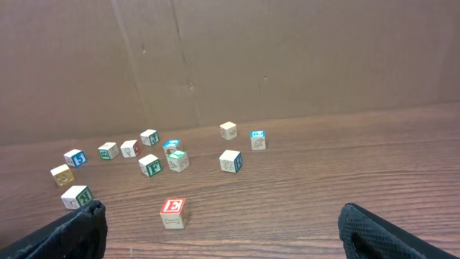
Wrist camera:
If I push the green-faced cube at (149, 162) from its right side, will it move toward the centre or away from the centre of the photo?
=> Away from the centre.
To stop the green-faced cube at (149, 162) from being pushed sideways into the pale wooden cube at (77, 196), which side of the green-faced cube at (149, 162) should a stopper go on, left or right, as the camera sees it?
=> Left.
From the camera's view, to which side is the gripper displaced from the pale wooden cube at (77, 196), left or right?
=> Right.
